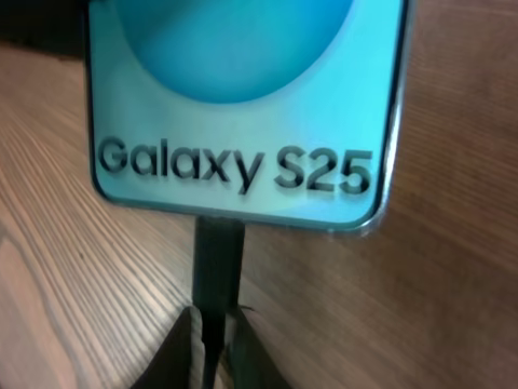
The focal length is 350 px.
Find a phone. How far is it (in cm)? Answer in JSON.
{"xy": [246, 88], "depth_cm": 7.4}
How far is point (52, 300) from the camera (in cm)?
32.2
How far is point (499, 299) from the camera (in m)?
0.150
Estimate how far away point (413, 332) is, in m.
0.165
